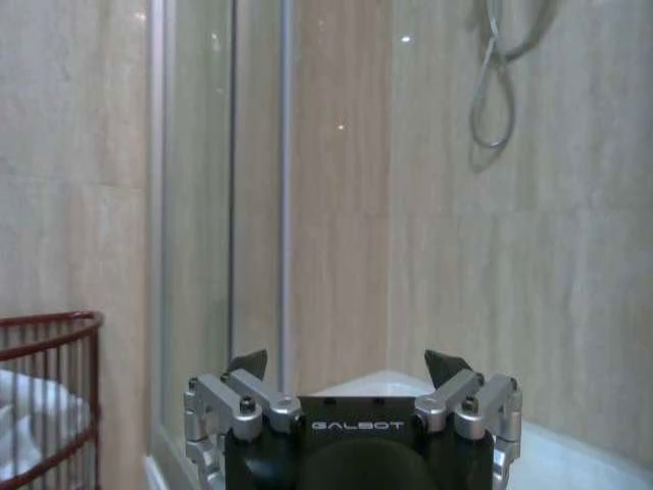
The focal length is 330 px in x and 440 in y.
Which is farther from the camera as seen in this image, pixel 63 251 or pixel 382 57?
pixel 382 57

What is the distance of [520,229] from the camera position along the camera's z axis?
3.116ft

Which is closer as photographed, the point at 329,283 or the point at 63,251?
the point at 63,251

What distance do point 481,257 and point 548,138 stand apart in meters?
0.31

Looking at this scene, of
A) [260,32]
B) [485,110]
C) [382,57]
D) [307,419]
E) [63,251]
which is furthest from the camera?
[382,57]

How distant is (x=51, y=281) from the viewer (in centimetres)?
65.5

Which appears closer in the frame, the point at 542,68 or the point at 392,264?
the point at 542,68

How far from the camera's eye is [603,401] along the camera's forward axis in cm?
81.4

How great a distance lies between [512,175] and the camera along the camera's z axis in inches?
38.13

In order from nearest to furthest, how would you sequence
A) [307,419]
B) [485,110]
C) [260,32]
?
[307,419]
[260,32]
[485,110]

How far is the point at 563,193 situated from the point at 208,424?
1014 millimetres

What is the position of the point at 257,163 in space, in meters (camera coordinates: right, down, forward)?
(-0.102, -0.093, 0.472)

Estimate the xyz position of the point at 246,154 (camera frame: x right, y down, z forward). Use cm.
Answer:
(-12.1, -10.5, 48.4)

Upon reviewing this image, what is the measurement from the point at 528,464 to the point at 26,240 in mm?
1179

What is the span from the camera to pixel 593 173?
0.84m

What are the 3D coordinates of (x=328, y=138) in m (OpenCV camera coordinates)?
(-0.004, -0.278, 1.093)

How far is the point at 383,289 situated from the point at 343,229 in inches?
10.14

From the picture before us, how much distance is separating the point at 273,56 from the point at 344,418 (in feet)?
1.38

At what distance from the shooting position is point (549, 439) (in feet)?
2.89

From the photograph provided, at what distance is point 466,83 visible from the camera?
1078 mm

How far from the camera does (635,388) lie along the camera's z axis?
773 millimetres

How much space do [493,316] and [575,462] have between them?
12.90 inches

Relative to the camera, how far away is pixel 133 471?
740 mm
